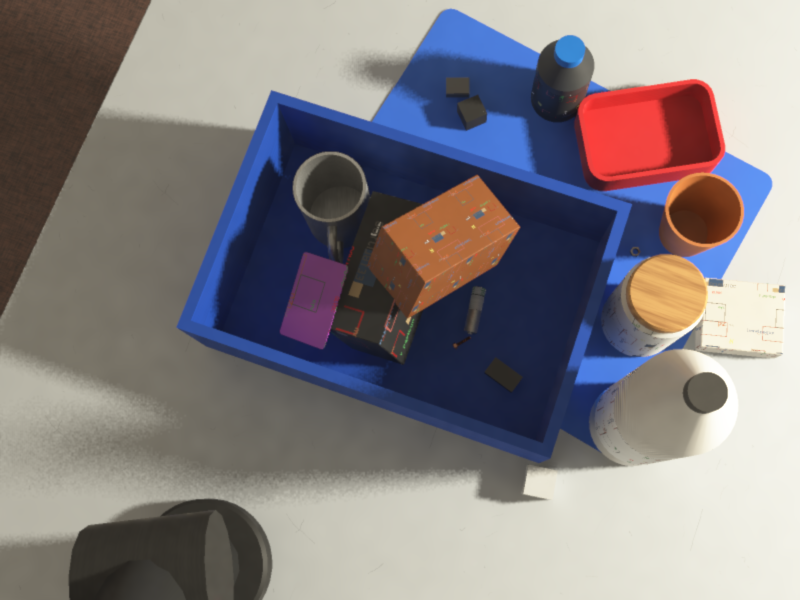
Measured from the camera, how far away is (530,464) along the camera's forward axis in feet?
3.366

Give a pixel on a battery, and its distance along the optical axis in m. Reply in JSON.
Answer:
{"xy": [474, 310], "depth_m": 1.042}

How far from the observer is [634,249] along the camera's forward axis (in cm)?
106.5

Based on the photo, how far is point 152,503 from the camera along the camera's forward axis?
1.037m

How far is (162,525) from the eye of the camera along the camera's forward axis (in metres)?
0.819

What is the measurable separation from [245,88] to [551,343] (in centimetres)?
45.6

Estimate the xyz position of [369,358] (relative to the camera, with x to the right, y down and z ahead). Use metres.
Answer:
(-0.033, 0.063, 1.052)

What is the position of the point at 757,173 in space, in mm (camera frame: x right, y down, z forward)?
(394, -140, 1075)

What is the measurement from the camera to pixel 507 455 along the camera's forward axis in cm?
102.9

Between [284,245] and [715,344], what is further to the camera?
[284,245]

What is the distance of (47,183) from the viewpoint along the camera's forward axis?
202.5 centimetres

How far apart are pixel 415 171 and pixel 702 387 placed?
17.22 inches

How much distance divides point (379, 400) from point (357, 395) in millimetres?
45

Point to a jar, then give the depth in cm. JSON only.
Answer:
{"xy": [654, 305], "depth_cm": 90.1}

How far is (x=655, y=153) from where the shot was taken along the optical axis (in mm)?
1083

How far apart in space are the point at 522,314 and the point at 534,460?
157 mm

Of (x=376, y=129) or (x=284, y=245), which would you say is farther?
(x=284, y=245)

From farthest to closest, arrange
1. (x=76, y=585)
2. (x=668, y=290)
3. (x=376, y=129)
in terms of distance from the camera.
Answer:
(x=376, y=129) > (x=668, y=290) > (x=76, y=585)

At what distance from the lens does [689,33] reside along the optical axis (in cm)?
111.4
